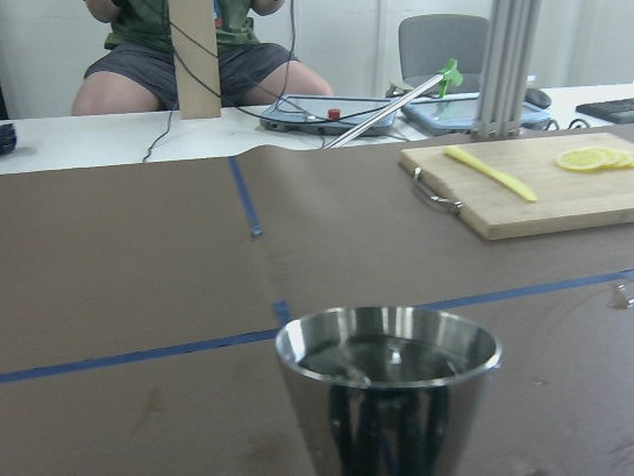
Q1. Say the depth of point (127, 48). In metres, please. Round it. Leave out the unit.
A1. 1.53

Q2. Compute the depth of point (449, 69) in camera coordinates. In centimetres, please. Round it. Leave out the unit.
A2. 135

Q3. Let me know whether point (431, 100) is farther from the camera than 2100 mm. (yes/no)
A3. No

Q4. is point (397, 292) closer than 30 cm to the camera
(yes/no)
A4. No

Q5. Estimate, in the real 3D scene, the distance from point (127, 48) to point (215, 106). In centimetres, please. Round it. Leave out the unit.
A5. 44

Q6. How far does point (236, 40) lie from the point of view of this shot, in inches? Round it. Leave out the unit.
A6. 63

